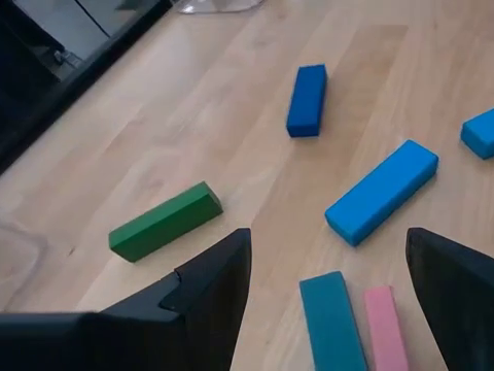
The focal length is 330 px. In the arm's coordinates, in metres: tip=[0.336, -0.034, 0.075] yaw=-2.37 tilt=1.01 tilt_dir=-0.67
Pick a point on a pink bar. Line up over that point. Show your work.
Pink bar: at (383, 322)
Going straight down, the gripper lands at: (344, 313)
Offset right in the image: about 0.018 m
Offset up in the image: about -0.008 m
Image right, in the arm's axes = (cos(yaw), sin(yaw)) = (cos(-2.37), sin(-2.37)) = (-0.717, -0.697)
Image up, in the arm's axes = (-sin(yaw), cos(yaw)) = (0.697, -0.717)
Move = offset right * image right + offset up * image up = 0.018 * (-0.717, -0.697) + (-0.008) * (0.697, -0.717) = (-0.018, -0.007) m
Target = tip + move = (0.336, -0.034) + (-0.018, -0.007) = (0.318, -0.041) m
Length of the move = sqrt((-0.018)^2 + (-0.007)^2) = 0.019 m
Lined up before the move (within 0.02 m)? 0.019 < 0.02, so yes
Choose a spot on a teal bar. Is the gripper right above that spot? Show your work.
Teal bar: at (331, 314)
Going straight down, the gripper lands at: (344, 313)
Offset right in the image: about -0.006 m
Offset up in the image: about 0.001 m
Image right, in the arm's axes = (cos(yaw), sin(yaw)) = (cos(-2.37), sin(-2.37)) = (-0.717, -0.697)
Image up, in the arm's axes = (-sin(yaw), cos(yaw)) = (0.697, -0.717)
Move = offset right * image right + offset up * image up = -0.006 * (-0.717, -0.697) + 0.001 * (0.697, -0.717) = (0.005, 0.003) m
Target = tip + move = (0.336, -0.034) + (0.005, 0.003) = (0.341, -0.031) m
Length of the move = sqrt(0.005^2 + 0.003^2) = 0.006 m
Lined up (within 0.02 m)? 0.006 < 0.02, so yes
